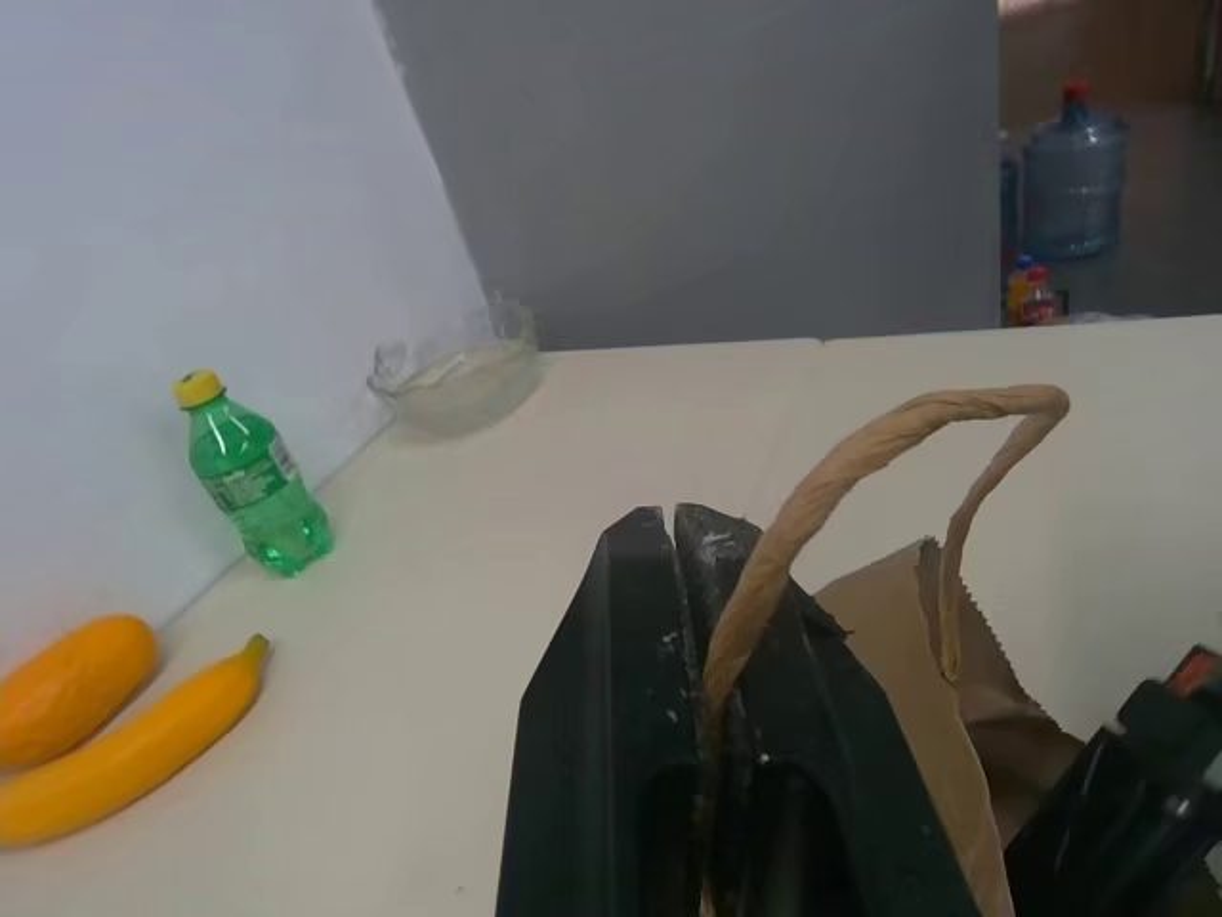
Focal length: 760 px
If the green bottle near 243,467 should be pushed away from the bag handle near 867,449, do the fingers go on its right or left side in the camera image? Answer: Right
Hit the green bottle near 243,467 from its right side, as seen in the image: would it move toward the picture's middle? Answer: No
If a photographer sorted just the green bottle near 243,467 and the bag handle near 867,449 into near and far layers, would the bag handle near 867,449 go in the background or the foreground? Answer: The foreground
